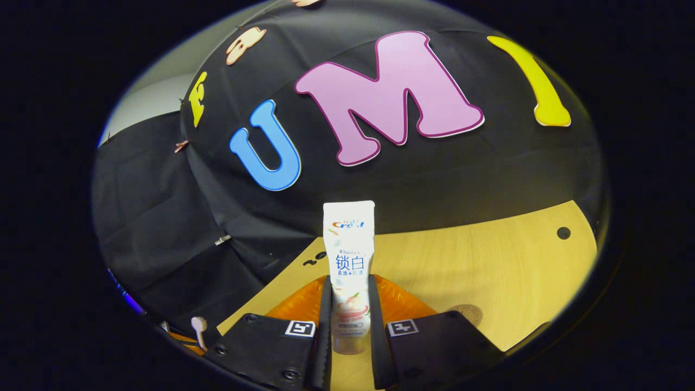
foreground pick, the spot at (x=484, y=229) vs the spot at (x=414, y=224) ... The spot at (x=484, y=229).
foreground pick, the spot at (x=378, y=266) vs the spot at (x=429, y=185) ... The spot at (x=429, y=185).
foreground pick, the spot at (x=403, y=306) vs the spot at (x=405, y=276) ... The spot at (x=403, y=306).
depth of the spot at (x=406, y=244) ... 527 mm.
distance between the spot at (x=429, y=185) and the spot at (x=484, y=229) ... 238 mm.
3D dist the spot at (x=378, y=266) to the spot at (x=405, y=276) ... 104 mm.
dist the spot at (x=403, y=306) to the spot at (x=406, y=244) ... 478 mm.
